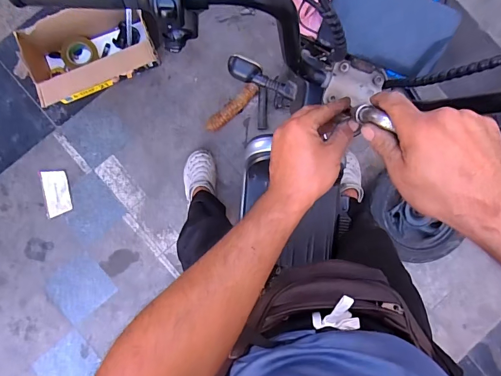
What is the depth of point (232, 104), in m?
1.369
